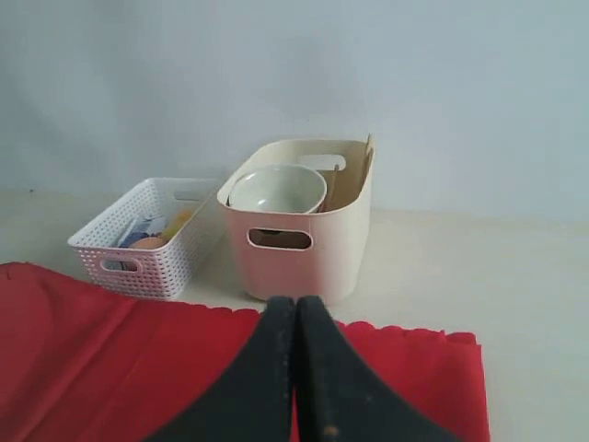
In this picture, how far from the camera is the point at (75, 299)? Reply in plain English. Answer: The point at (75, 299) has a depth from the camera of 0.624 m.
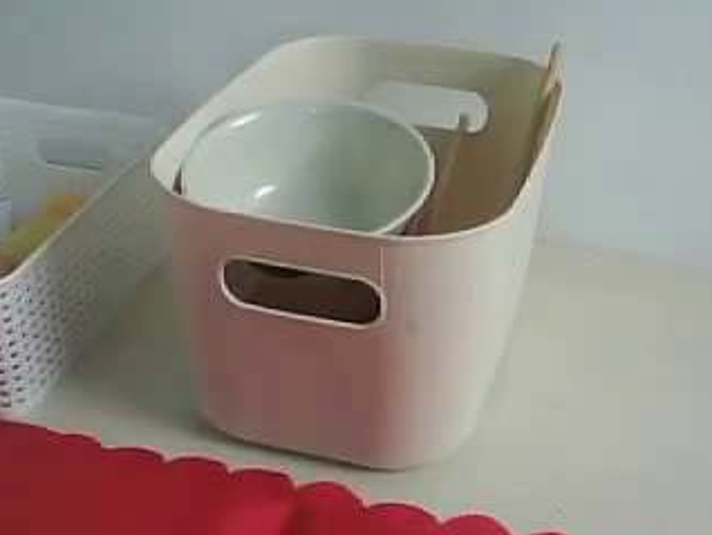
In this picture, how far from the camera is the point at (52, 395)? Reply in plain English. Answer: The point at (52, 395) has a depth from the camera of 0.615 m.
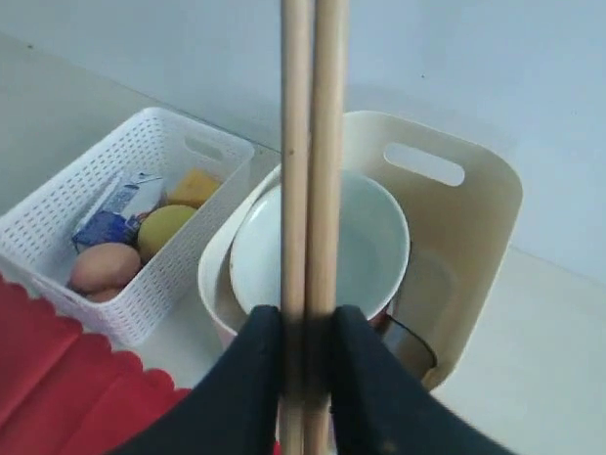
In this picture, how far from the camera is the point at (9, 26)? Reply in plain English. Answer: The point at (9, 26) has a depth from the camera of 0.800 m.
